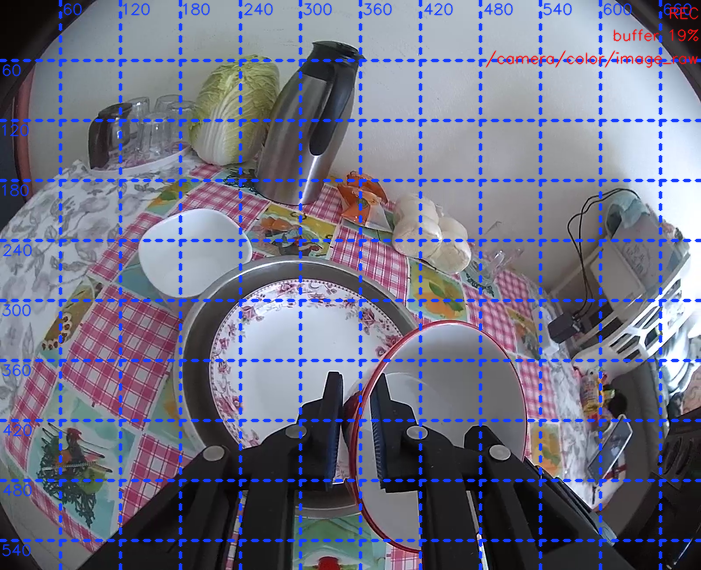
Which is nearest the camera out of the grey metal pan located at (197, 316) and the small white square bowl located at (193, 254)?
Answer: The grey metal pan.
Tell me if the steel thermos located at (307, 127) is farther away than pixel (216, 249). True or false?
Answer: True.
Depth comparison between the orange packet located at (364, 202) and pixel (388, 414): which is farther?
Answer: The orange packet located at (364, 202).
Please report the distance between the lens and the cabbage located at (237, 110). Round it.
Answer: Approx. 30 cm.
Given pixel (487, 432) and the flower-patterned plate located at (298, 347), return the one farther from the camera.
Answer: The flower-patterned plate located at (298, 347).
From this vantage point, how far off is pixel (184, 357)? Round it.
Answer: Approx. 17 cm.
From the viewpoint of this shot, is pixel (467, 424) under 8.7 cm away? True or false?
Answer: False.
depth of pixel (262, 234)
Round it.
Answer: Approx. 34 cm.
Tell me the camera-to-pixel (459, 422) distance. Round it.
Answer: Approx. 15 cm.
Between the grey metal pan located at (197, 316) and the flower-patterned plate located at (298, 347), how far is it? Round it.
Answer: Approx. 10 cm.
